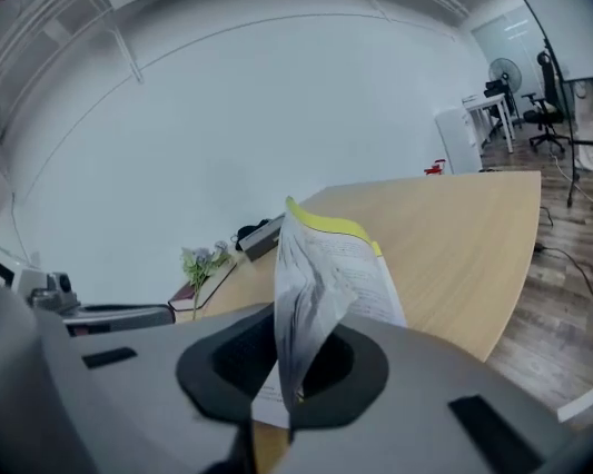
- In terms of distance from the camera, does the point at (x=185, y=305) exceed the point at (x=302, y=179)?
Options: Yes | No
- No
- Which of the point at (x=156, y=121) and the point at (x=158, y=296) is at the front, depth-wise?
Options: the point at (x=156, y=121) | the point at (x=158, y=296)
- the point at (x=156, y=121)
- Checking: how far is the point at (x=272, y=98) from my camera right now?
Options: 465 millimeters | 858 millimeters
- 858 millimeters
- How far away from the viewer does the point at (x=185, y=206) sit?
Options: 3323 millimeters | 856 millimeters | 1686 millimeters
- 856 millimeters
